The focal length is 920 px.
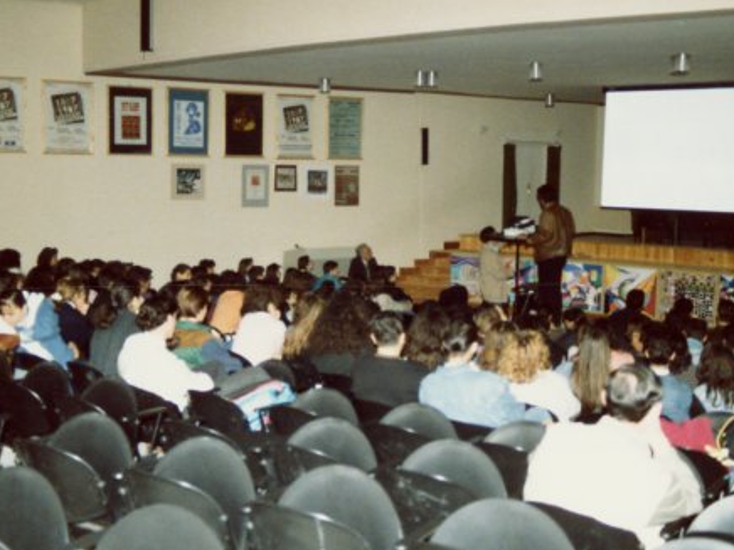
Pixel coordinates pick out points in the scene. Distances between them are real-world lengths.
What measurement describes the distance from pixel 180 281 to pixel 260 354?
3.30 metres

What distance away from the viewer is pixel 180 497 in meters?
3.07

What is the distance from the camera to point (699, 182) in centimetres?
1136

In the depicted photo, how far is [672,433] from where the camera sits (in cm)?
431

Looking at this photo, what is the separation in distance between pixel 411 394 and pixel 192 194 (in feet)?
26.1

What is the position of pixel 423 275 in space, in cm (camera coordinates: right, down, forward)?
(91, 0, 1491)

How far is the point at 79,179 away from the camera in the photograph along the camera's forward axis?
11.0 metres

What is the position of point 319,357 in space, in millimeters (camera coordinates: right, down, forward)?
(-294, 503, 5592)

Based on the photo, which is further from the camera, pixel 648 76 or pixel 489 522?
pixel 648 76

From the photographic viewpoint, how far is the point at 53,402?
4.70m

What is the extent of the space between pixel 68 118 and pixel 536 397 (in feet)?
25.7

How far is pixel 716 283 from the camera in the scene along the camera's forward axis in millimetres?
11978

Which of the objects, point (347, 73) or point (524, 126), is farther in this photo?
point (524, 126)

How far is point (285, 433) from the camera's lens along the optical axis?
14.0 ft

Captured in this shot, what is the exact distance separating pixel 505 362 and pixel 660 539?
1.79 meters

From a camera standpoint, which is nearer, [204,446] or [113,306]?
[204,446]

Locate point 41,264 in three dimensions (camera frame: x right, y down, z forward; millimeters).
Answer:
(-3000, -93, 8350)

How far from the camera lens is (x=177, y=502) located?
310 cm

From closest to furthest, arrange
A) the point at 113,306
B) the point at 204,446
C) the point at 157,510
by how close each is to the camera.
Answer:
1. the point at 157,510
2. the point at 204,446
3. the point at 113,306

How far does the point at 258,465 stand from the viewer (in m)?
3.97

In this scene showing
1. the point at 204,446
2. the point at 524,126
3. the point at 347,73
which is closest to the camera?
the point at 204,446

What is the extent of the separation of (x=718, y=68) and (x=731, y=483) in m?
7.46

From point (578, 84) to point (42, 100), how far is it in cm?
723
